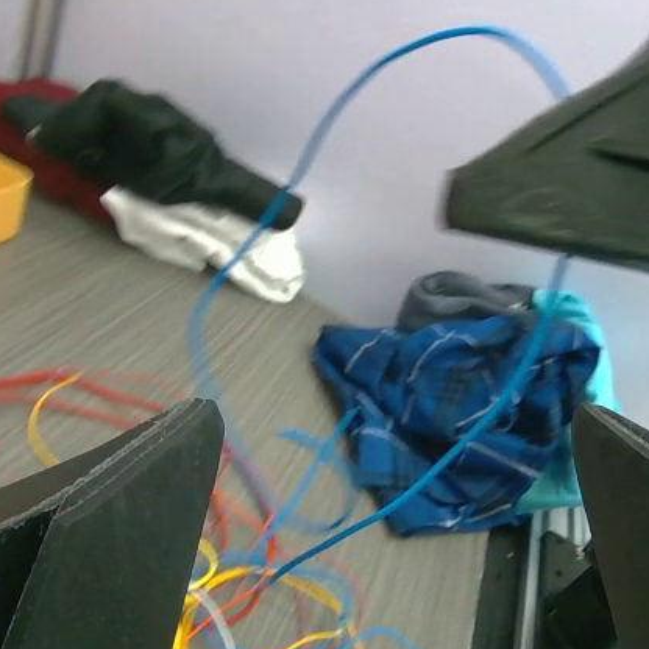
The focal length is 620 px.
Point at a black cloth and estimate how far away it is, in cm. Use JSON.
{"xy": [125, 138], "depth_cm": 53.1}
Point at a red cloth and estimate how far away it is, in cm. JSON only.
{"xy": [56, 180], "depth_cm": 59.0}
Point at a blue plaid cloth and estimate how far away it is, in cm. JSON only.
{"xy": [417, 387], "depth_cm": 56.8}
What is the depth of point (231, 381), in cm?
53.8
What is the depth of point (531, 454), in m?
0.540
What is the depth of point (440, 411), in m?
0.545
